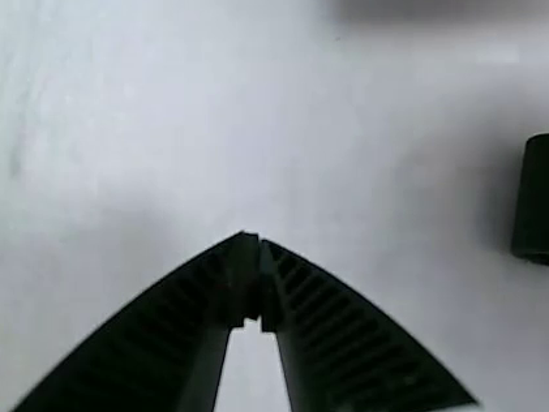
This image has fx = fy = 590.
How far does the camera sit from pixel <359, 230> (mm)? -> 171 mm.
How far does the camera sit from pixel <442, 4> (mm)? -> 191 mm.
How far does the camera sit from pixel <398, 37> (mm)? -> 189 mm.
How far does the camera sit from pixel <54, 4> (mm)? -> 201 mm.
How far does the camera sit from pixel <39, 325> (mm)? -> 170 mm.
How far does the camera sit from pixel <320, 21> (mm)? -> 192 mm.
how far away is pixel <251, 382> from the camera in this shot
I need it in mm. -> 162 mm.
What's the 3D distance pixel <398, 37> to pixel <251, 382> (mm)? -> 116 mm.
